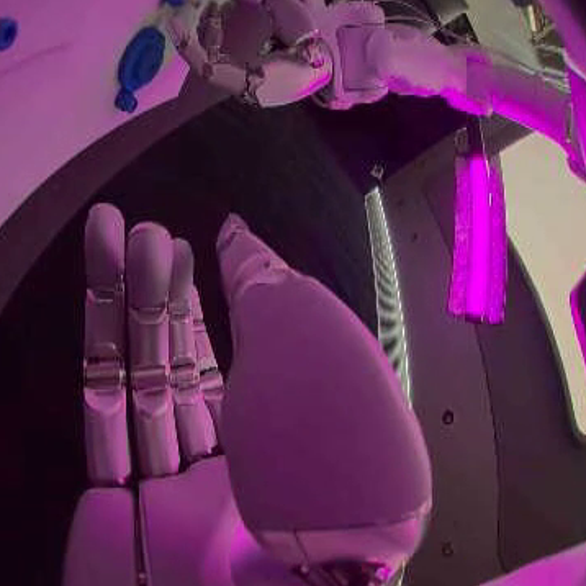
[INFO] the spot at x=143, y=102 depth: 20.8 centimeters.
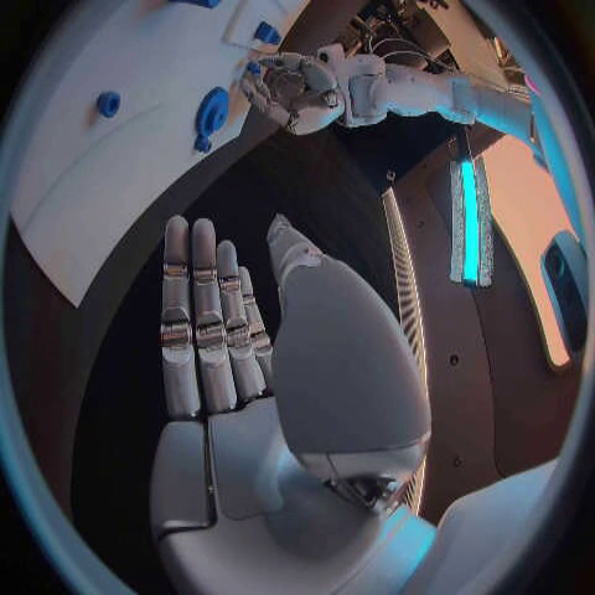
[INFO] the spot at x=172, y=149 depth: 14.2 centimeters.
